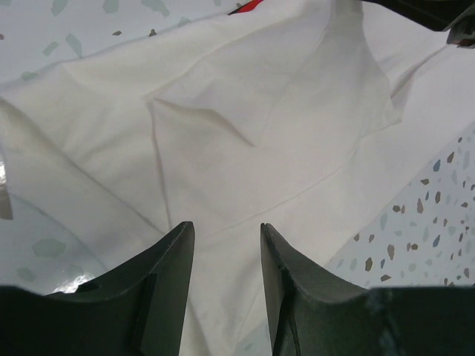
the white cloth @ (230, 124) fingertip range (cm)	11.3
